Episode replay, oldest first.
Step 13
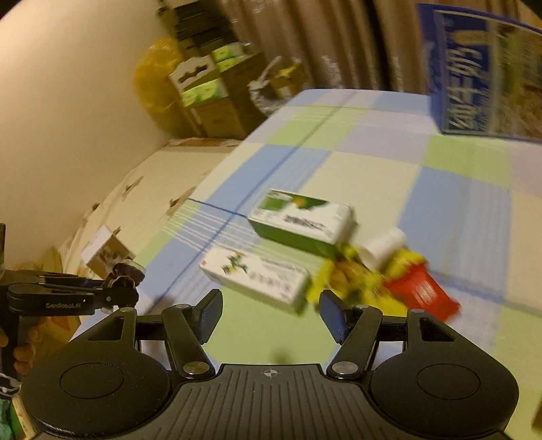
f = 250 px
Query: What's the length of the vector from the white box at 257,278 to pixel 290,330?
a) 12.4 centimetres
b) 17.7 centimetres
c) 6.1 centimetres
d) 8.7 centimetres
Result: c)
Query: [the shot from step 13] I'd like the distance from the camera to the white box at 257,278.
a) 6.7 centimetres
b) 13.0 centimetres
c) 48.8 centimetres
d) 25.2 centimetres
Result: d)
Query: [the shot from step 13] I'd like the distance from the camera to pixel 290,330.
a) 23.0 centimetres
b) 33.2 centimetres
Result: a)
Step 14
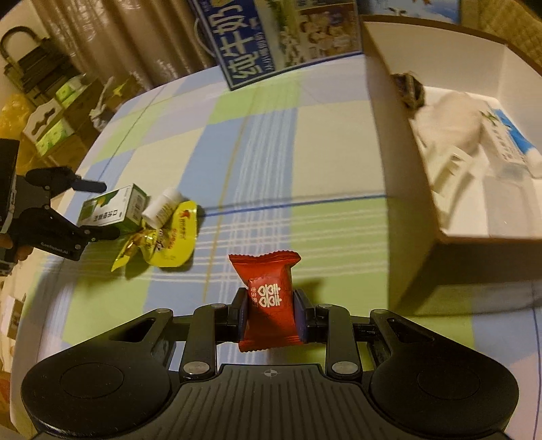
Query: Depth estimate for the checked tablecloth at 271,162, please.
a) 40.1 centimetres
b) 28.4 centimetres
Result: b)
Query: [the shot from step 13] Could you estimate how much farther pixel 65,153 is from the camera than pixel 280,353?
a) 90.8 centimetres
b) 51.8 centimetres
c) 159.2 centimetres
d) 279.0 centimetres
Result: a)
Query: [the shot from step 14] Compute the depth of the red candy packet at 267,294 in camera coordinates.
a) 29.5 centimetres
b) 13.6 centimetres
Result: b)
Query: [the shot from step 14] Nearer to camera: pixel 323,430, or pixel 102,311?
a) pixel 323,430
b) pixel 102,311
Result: a)
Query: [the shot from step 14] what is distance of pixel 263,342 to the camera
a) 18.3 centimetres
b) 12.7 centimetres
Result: b)
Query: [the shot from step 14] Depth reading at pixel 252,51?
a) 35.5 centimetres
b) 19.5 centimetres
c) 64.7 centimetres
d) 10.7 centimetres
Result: a)
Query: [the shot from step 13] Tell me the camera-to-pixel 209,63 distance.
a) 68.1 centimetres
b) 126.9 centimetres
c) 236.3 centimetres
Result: b)
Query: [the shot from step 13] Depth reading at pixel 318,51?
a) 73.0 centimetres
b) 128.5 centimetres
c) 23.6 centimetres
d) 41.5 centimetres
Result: b)
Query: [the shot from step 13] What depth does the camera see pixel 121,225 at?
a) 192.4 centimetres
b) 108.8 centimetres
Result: b)
